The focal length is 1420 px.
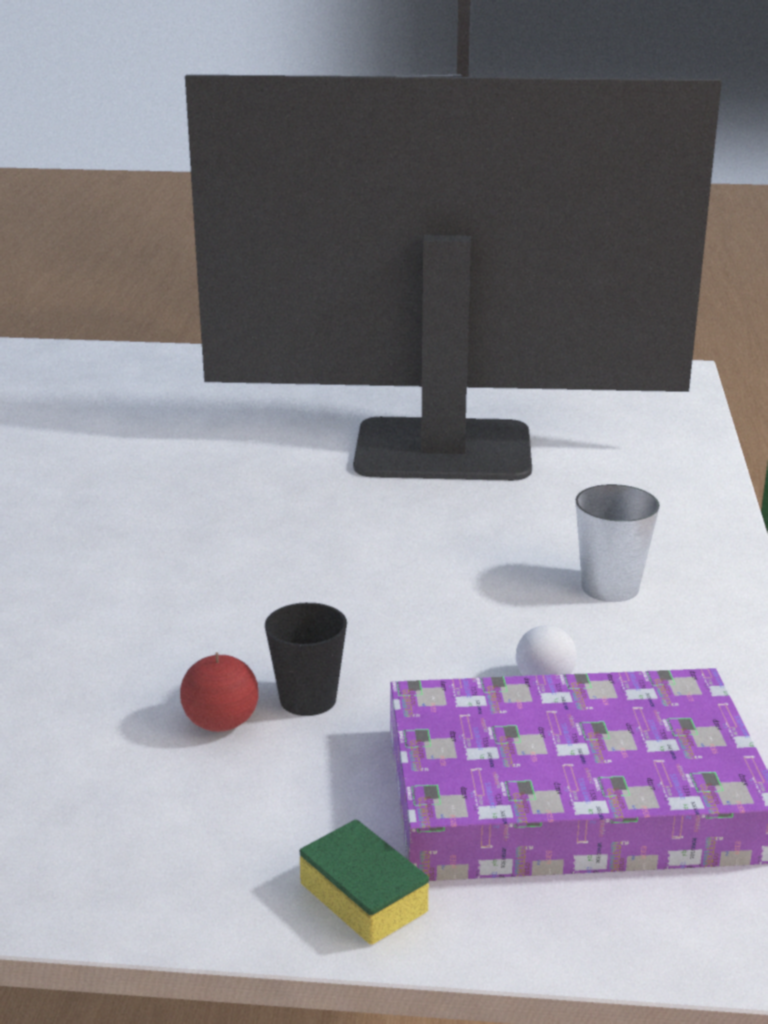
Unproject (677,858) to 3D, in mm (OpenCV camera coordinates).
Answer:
(227, 268, 1094)

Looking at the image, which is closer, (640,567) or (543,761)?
(543,761)

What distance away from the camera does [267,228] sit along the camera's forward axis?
167.1 cm

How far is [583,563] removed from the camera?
4.783 feet

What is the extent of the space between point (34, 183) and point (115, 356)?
366.6 cm

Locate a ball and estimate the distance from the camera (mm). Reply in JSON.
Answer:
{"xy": [546, 652], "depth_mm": 1290}

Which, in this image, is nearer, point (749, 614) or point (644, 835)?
point (644, 835)

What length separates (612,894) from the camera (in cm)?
107.4

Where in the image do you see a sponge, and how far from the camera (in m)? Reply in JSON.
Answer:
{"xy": [364, 881], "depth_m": 1.036}

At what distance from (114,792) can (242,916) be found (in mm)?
189

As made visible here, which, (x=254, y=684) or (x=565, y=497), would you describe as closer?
(x=254, y=684)

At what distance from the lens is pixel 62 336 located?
12.946ft

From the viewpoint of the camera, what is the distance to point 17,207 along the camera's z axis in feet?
16.935

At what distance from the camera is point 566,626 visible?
4.649 ft

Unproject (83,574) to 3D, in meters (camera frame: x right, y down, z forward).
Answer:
(-0.321, 0.067, 1.512)

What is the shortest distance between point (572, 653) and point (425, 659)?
148 mm

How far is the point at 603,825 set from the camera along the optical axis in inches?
42.26

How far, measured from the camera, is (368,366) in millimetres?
1743

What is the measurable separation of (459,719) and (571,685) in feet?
0.366
